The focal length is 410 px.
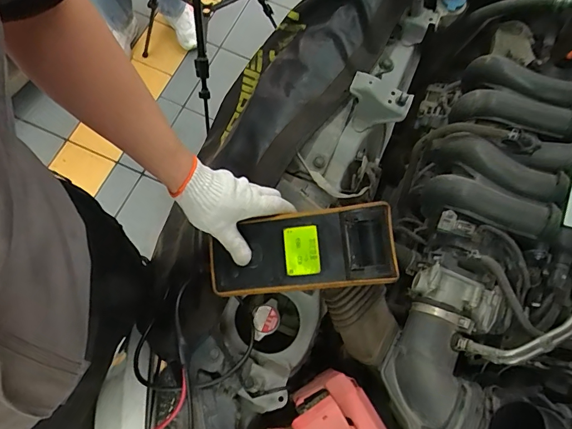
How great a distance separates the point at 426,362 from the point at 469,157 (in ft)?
0.991

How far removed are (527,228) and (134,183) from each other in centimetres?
129.1

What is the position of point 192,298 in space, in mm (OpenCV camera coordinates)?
(-130, 117, 569)

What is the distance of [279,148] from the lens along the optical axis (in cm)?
71.2

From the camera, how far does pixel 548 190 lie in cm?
55.6

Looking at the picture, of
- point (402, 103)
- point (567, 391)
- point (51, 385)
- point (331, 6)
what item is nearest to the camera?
point (51, 385)

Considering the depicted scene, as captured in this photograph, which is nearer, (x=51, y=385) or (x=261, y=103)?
(x=51, y=385)

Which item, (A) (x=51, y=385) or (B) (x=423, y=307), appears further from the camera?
(B) (x=423, y=307)

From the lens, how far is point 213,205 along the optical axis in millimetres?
499

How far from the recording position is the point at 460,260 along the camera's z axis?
56.4 cm

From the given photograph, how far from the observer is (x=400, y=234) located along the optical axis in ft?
2.558

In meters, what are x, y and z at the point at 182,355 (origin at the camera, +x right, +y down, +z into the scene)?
(-0.129, 0.175, 0.505)

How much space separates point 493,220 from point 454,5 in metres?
0.442

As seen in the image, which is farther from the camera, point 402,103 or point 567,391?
point 402,103

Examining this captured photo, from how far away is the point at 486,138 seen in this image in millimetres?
606

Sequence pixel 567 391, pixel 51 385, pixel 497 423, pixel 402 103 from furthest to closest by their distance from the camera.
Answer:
pixel 402 103 → pixel 567 391 → pixel 497 423 → pixel 51 385

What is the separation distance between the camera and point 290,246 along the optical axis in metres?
0.538

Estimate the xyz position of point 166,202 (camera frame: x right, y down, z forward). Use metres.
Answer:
(-0.435, -0.044, 1.481)

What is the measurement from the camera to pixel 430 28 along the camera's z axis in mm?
782

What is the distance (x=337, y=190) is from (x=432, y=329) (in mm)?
247

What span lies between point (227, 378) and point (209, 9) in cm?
105.4

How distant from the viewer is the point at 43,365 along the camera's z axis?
0.297 meters

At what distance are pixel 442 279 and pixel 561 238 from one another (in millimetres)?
159
